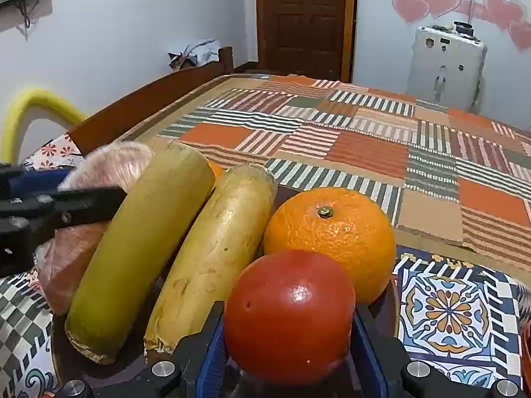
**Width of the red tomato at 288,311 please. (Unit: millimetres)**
42 mm

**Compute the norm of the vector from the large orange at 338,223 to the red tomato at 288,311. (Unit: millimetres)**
Around 54 mm.

